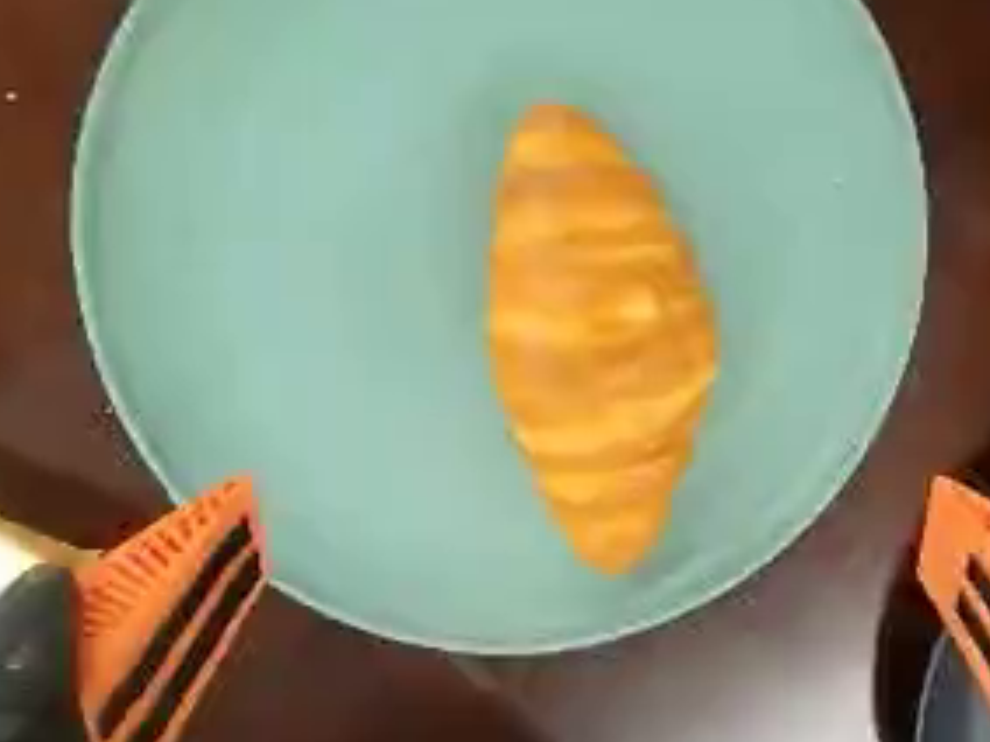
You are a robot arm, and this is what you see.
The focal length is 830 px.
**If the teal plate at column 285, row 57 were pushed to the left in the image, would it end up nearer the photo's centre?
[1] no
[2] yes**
[1] no

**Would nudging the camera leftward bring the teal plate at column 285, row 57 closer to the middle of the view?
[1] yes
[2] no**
[1] yes

